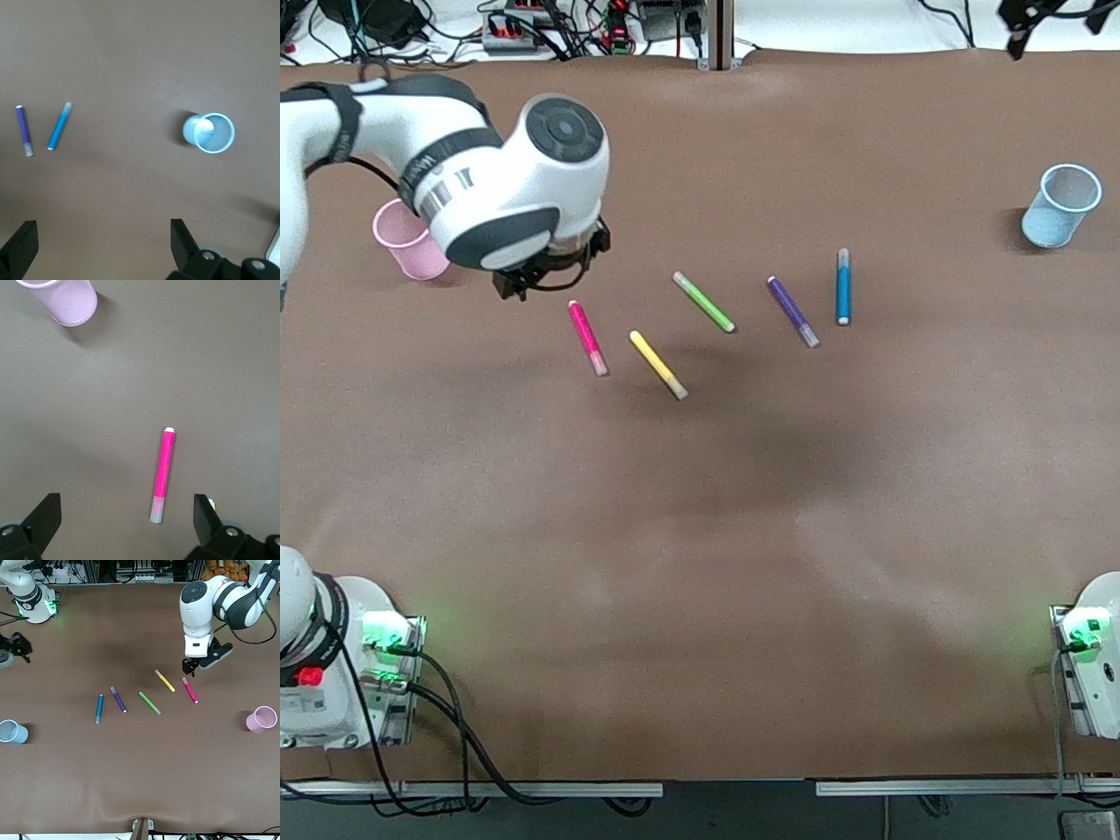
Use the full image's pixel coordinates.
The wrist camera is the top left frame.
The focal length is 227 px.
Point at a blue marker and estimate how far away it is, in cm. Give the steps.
Pixel: (59, 125)
Endpoints: (50, 150), (70, 102)
Size in the image = √((70 − 50)² + (150 − 102)²) = 52 px
True size ≈ 13.4 cm
Distance = focal length × true size / size in the image = 227 × 13.4 / 52 = 58.5 cm
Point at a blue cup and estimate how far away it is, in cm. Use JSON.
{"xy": [210, 133], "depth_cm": 58.1}
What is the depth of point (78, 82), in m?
0.570
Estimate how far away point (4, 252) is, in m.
0.114
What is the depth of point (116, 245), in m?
0.635
